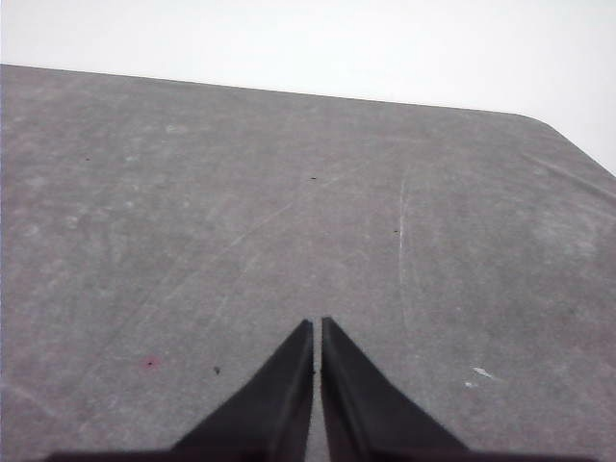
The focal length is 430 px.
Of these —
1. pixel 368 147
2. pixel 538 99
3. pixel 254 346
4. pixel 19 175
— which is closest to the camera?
pixel 254 346

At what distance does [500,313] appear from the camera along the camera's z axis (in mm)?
308

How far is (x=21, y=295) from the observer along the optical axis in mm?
274

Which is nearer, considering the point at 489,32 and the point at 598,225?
the point at 598,225

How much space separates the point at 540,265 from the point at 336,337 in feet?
1.011

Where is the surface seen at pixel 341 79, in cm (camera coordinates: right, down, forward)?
(3.9, -23.5, 68.3)

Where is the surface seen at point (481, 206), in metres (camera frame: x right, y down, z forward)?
(0.166, -0.023, 0.437)

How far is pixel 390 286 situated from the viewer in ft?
1.046

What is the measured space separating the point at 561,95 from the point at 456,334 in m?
0.583

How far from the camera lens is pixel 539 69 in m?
0.676

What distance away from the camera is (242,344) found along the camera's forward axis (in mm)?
260

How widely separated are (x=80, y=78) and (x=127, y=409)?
577 millimetres

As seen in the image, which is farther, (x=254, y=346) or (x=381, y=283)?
(x=381, y=283)

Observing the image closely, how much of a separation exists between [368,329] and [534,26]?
1.927 ft

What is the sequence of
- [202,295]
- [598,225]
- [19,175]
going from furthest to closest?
[598,225]
[19,175]
[202,295]

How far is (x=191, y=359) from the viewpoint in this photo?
24.7 cm

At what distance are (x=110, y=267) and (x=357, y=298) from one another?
173mm

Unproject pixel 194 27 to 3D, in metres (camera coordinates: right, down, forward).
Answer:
(-0.177, -0.296, 0.639)

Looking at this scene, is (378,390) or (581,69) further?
(581,69)

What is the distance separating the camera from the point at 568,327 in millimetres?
302

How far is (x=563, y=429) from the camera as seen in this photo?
0.769 ft

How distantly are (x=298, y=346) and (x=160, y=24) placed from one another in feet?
2.174

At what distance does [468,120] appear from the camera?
2.189 feet
